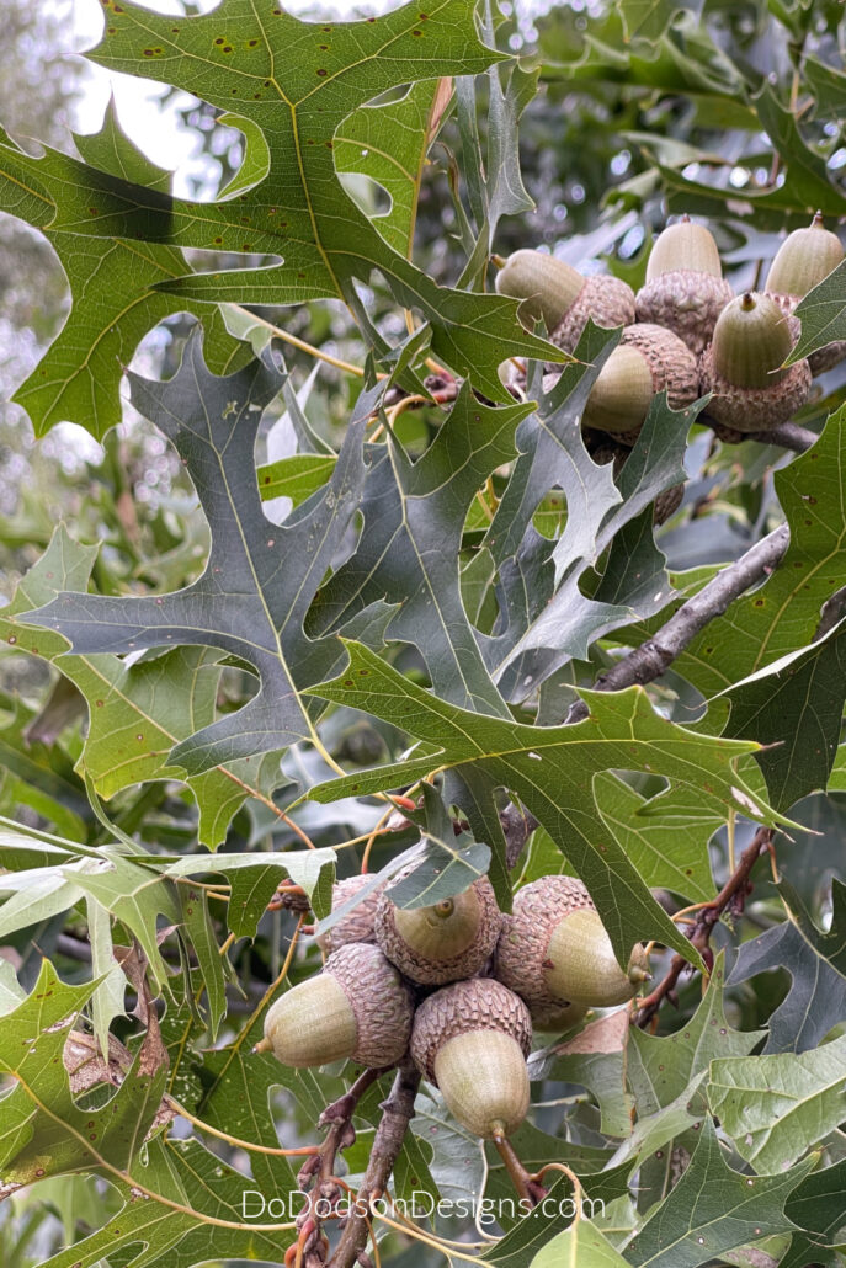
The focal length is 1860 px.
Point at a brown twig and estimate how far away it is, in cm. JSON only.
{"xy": [707, 925], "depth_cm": 32.0}
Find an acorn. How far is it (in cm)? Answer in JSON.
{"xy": [475, 1054], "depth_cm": 27.7}
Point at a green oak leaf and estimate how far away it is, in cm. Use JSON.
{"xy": [549, 776], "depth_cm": 27.2}
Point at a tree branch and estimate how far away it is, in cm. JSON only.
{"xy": [691, 621], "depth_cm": 30.7}
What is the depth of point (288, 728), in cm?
30.3
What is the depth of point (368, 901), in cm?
30.2
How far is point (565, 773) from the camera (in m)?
0.269
